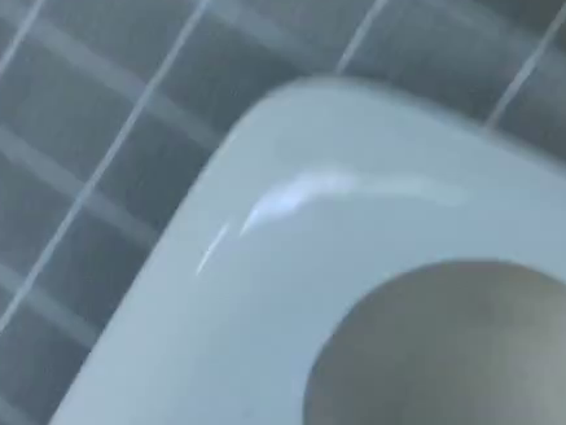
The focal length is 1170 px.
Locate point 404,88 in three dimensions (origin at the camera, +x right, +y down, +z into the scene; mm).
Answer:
(34, -34, 326)

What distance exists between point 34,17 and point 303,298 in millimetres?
121

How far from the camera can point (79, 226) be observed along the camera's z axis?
36.4cm

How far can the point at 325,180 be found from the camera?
32.4cm

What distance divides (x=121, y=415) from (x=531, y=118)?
0.148 metres

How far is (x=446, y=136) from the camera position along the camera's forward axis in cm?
30.8

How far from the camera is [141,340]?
0.347m

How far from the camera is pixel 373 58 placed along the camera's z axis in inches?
13.04

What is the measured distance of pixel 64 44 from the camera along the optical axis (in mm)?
362

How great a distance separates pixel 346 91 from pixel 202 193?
1.99 inches

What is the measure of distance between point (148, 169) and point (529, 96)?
11.5 centimetres

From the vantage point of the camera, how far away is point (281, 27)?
34.3cm

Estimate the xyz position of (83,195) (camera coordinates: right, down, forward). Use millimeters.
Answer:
(-59, -5, 362)

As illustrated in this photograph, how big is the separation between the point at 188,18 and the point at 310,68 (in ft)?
0.129

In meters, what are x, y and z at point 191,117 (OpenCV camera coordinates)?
(-0.026, -0.028, 0.348)

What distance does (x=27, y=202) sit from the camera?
0.370 metres

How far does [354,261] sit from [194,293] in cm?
5.0

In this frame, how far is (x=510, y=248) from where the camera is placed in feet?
0.985
